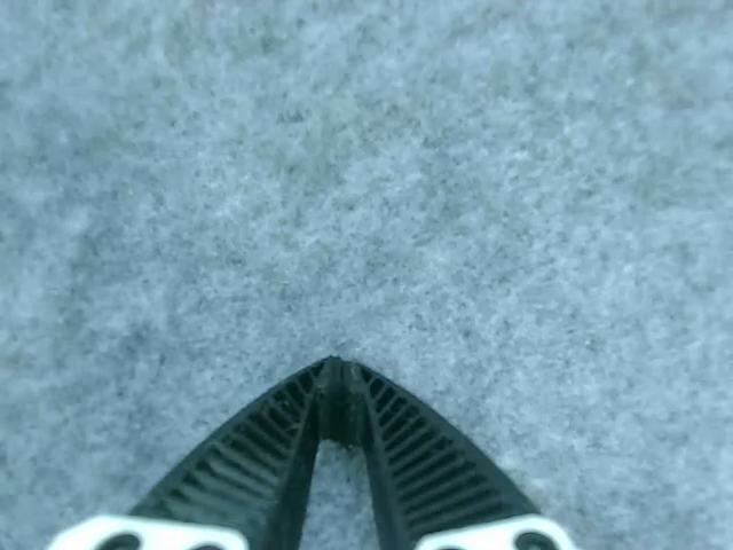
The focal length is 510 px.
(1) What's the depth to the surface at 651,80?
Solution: roughly 4 in
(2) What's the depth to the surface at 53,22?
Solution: roughly 5 in
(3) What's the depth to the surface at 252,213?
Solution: roughly 5 in
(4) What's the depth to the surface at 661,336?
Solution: roughly 4 in
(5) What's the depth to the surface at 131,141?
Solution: roughly 5 in
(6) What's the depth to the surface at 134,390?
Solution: roughly 5 in
